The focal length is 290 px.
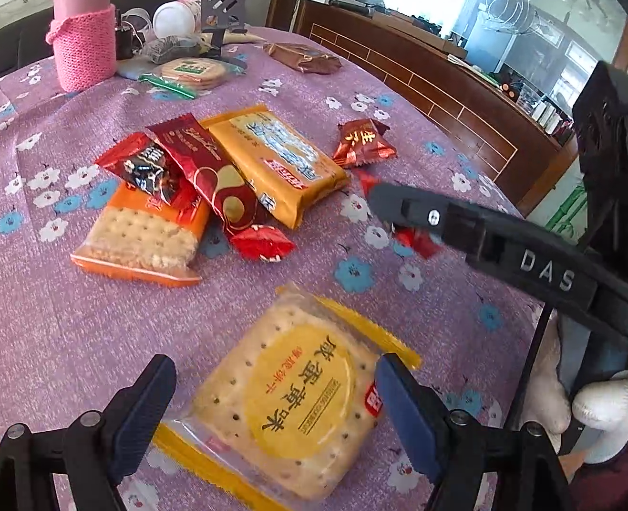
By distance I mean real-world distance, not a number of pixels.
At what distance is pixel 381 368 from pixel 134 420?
0.296 ft

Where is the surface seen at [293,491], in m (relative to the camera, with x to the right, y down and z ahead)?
(-0.005, 0.091, 0.088)

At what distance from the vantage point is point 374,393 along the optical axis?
0.376ft

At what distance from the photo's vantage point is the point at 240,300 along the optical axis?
141 mm

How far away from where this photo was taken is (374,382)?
0.116m

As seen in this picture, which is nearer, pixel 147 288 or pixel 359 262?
pixel 147 288

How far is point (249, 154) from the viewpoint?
0.162 meters

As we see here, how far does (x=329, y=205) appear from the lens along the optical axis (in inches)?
7.90

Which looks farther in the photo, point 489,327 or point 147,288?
point 489,327

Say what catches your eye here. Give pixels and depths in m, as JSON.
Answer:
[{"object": "yellow cracker pack", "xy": [290, 403], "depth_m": 0.103}, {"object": "purple flowered cloth", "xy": [27, 327], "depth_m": 0.091}]

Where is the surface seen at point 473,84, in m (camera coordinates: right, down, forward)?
(0.488, -0.506, 0.669)

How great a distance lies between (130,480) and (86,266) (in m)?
0.105

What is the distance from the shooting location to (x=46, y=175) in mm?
144

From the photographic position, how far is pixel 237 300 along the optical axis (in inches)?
5.55

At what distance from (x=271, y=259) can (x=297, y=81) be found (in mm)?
272

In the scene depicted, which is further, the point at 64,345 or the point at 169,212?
the point at 169,212

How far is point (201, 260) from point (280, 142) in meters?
0.095

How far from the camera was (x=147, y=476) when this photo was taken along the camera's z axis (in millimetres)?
79
